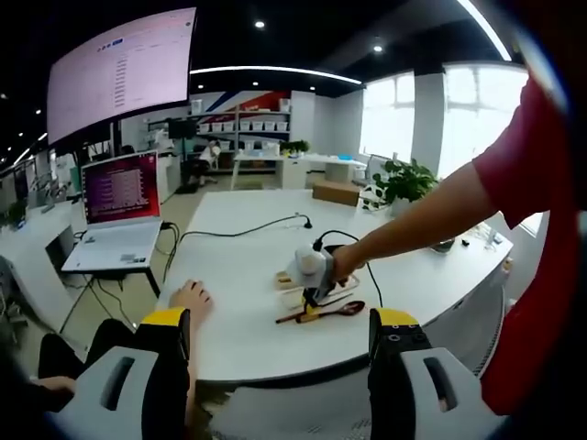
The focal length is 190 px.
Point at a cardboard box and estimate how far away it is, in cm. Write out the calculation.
Location: (331, 192)
Edges: (313, 187), (358, 196)
Apparent span = √((358 - 313)² + (196 - 187)²) = 46 px
Actual span ≈ 29.0 cm
Distance from the camera = focal length × actual span / apparent span = 190 × 29.0 / 46 = 119.8 cm
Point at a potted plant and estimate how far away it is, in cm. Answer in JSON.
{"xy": [406, 182], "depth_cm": 96.3}
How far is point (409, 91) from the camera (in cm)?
242.1
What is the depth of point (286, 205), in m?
1.095
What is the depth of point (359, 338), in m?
0.361
